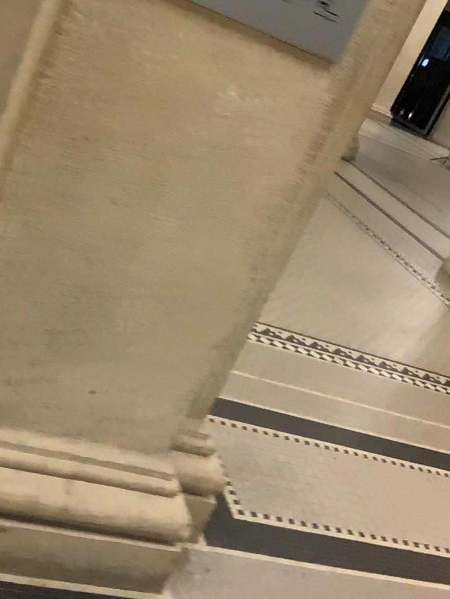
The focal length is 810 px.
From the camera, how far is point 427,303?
5.08m

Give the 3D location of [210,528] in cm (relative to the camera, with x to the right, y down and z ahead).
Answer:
(-4, 58, 211)

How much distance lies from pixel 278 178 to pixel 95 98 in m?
0.38

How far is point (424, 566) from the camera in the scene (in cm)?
241

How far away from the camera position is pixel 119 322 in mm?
1582

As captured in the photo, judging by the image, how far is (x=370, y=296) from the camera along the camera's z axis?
463 centimetres

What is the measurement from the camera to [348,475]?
2.70 meters

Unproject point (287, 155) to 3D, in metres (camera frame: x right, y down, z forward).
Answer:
(0.12, -0.27, 1.51)

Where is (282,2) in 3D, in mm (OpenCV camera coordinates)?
(99, -503, 1357)

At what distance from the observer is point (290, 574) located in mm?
2108

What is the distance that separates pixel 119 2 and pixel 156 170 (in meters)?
0.30

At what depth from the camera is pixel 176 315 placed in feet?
5.29

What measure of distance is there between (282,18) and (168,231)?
434 mm

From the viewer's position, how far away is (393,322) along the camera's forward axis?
174 inches

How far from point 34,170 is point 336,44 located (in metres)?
0.57

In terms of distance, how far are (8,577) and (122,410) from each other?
409 millimetres

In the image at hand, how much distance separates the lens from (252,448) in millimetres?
2585

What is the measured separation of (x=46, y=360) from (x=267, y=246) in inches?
19.4
